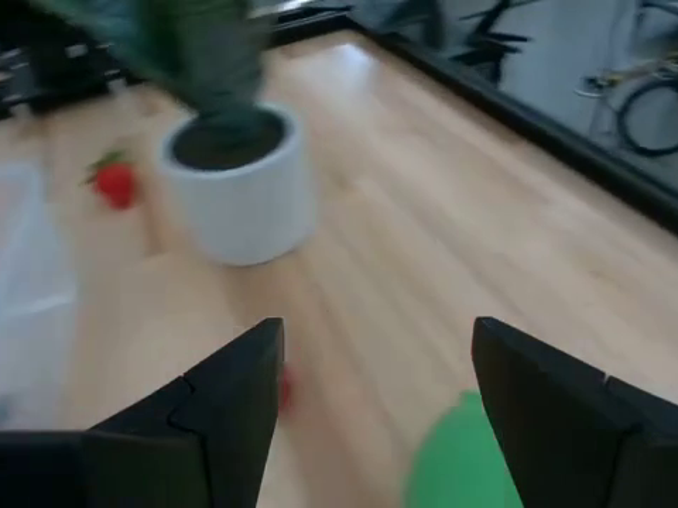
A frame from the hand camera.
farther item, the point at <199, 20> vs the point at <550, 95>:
The point at <550, 95>.
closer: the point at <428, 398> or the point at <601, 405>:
The point at <601, 405>.
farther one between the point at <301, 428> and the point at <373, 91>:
The point at <373, 91>.
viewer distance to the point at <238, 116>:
27 centimeters.
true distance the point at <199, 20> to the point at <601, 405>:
21 centimeters.
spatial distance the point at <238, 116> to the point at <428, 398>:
19 centimeters.
